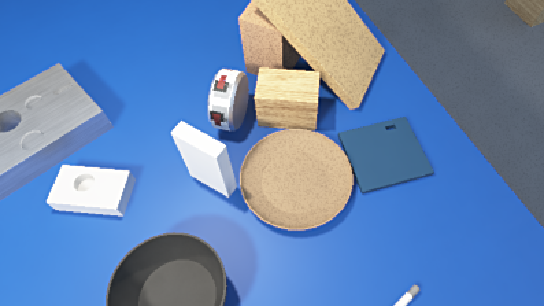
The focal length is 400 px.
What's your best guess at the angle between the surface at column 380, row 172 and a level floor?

roughly 0°

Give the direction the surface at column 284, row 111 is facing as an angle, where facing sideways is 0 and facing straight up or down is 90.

roughly 0°

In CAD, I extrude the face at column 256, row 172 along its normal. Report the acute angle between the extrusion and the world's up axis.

roughly 21°

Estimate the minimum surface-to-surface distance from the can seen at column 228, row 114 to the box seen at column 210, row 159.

roughly 48 millimeters

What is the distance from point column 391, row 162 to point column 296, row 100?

roughly 159 millimeters

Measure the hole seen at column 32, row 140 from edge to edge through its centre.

roughly 30 millimeters

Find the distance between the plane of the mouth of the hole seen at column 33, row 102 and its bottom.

roughly 5 millimeters

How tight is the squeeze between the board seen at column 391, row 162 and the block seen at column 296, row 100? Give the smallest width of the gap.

roughly 34 millimeters

